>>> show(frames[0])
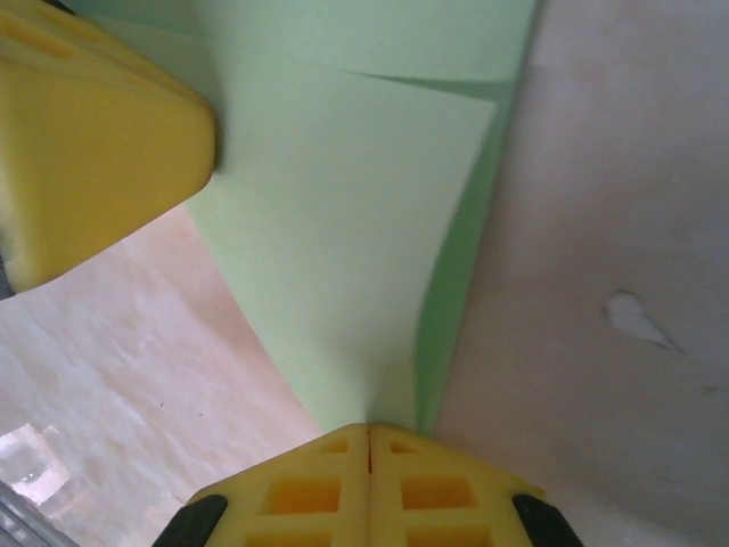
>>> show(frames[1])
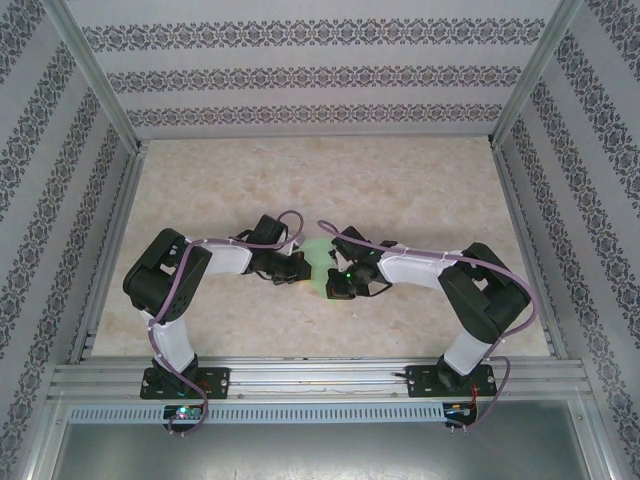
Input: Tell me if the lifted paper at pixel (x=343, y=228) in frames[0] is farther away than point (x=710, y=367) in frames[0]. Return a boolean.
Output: True
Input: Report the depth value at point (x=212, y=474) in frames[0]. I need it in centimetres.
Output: 13.2
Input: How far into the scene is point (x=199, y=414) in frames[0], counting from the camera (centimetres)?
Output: 12.4
